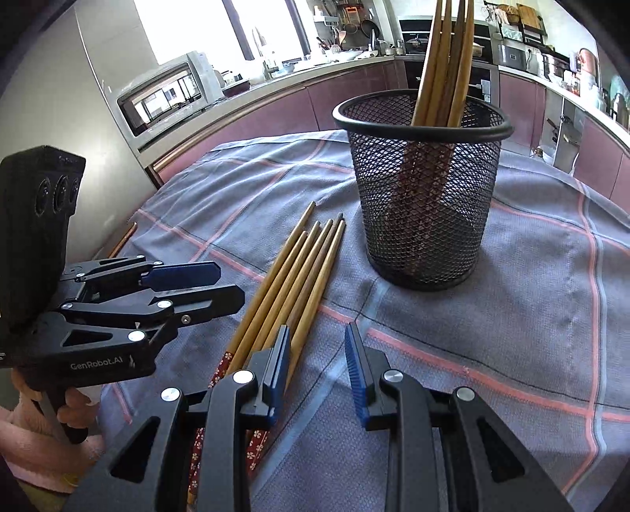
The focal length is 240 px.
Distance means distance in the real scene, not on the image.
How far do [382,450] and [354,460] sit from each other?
0.014m

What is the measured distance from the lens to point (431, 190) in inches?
3.44

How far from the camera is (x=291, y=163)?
0.284 meters

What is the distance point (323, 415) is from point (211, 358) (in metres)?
0.083

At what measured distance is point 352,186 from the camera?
21.3 cm

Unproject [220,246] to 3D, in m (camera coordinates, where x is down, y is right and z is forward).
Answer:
(-0.025, -0.089, 0.213)

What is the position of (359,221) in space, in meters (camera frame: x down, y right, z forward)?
(-0.040, 0.033, 0.185)

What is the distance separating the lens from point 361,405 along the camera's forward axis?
0.072 m

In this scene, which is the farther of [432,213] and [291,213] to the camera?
[291,213]

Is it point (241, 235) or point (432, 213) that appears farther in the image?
point (241, 235)

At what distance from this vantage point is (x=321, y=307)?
0.483 feet

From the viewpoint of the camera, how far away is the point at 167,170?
20.28 inches

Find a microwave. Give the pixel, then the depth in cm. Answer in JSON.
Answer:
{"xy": [165, 98], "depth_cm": 53.8}

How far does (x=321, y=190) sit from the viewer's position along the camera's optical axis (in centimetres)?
22.7

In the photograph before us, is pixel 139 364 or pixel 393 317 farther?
pixel 393 317

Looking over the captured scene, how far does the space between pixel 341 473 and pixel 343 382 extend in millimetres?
49

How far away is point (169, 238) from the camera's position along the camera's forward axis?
0.823 ft

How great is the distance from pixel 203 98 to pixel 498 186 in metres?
0.917
